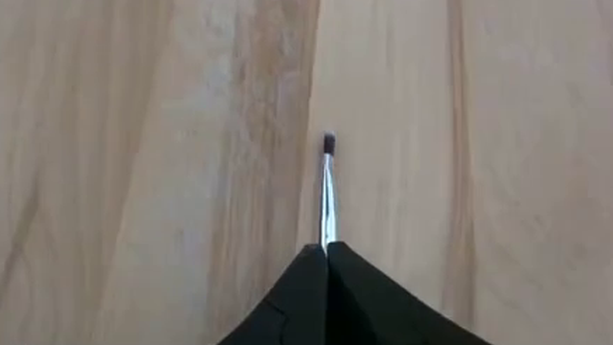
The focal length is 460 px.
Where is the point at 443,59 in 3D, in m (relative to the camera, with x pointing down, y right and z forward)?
(-0.032, 0.039, 0.135)

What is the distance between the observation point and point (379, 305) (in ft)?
0.244

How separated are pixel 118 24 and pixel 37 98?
31 millimetres

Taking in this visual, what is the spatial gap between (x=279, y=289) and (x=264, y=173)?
0.046 m

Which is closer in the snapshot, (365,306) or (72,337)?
(365,306)

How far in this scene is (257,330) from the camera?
64 mm

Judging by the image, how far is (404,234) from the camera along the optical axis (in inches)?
4.58

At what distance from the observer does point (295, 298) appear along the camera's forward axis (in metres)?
0.076

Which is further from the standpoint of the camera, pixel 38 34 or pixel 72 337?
pixel 38 34

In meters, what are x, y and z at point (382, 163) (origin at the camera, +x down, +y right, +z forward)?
(-0.002, 0.020, 0.123)

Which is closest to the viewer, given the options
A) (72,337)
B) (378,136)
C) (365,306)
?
(365,306)

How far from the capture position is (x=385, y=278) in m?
0.086

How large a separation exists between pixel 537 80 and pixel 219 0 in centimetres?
9.5

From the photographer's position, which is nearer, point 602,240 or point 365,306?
point 365,306

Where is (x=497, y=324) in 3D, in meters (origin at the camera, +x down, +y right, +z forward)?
(0.036, 0.045, 0.110)

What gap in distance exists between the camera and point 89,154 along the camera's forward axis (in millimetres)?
118

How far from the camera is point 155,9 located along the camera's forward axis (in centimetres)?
13.4

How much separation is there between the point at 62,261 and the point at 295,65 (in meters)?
0.080

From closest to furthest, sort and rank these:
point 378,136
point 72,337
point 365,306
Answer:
point 365,306, point 72,337, point 378,136

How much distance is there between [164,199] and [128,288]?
0.023m

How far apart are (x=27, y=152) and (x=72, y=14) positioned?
0.044 m

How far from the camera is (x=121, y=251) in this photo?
110mm

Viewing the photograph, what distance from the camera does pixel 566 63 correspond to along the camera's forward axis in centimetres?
13.7
